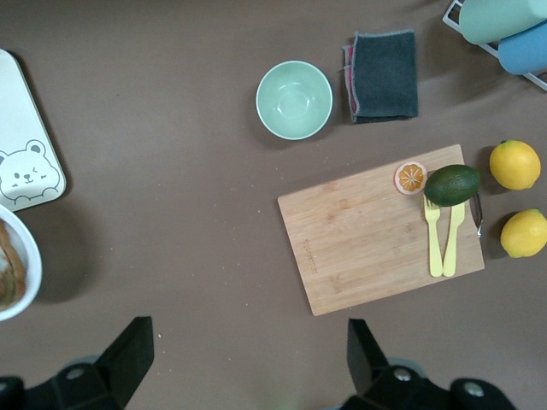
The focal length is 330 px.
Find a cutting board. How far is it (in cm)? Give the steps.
Pixel: (357, 232)
Edges: (368, 170), (401, 292)
Apparent span = √((401 − 368)² + (292 − 170)²) = 126 px
Physical span ≈ 23.8 cm
Depth = focal length × physical span / apparent span = 330 × 23.8 / 126 = 62.3 cm
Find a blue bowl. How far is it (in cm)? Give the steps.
Pixel: (295, 93)
Edges: (294, 61), (294, 139)
Apparent span = 139 − 61 = 78 px
Physical span ≈ 12.1 cm
Depth = focal length × physical span / apparent span = 330 × 12.1 / 78 = 51.2 cm
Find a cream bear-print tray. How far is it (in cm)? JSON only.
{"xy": [32, 179], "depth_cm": 59.8}
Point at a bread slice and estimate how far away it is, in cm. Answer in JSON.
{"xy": [12, 269], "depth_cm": 53.0}
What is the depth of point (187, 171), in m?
0.596
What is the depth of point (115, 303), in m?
0.643
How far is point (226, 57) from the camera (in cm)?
56.0
